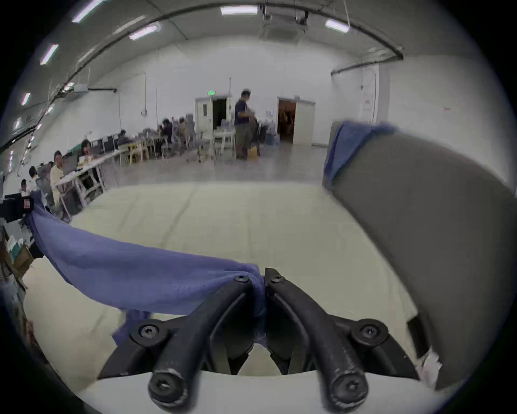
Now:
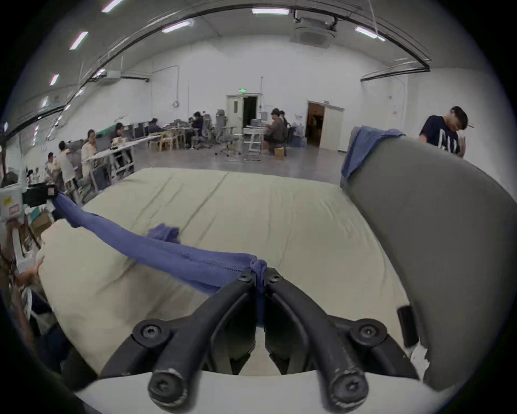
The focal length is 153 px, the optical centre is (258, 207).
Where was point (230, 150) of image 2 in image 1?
[202, 155]
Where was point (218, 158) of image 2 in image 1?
[189, 165]
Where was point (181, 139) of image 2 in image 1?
[151, 148]
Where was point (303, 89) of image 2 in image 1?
[273, 86]
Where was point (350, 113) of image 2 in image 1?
[321, 106]
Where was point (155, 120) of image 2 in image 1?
[123, 131]
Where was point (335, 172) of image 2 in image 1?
[312, 169]
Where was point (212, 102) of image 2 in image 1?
[180, 107]
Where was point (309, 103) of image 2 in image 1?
[280, 99]
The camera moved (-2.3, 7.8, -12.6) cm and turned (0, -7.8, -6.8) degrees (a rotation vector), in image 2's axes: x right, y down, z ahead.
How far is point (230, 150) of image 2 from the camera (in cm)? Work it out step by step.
Match in image 1: (202, 155)
Lens distortion: small
Without the rotation = (202, 155) rotated by (0, 7.8, 6.8) degrees = (231, 152)
Disparity in y = 152 - 150 = 2 px, too small to triangulate
Depth ≈ 400.7 cm
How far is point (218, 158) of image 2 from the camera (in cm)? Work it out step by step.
Match in image 1: (189, 165)
Lens distortion: too large to triangulate
Depth ≈ 368.7 cm
